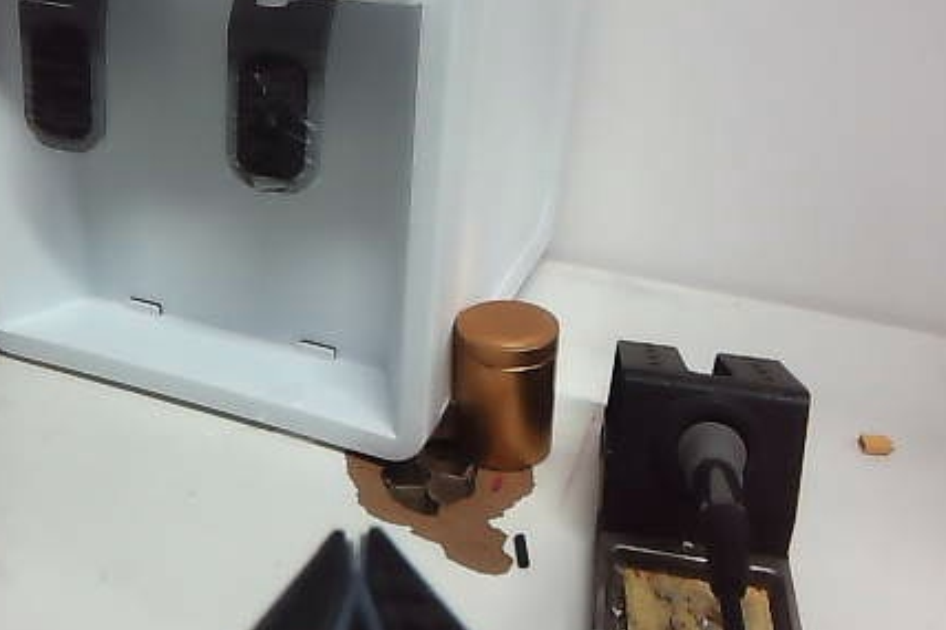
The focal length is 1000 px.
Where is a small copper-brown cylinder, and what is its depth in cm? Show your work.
Position in the image: (505, 339)
Edges: (506, 301), (506, 467)
Size in the image = 467 - 301 = 166 px
Real size: about 7.6 cm
Depth = focal length * real size / size in the image = 1000 * 7.6 / 166 = 45.8 cm
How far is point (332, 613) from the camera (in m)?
0.084
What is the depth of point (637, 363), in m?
0.413
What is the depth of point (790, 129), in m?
0.562
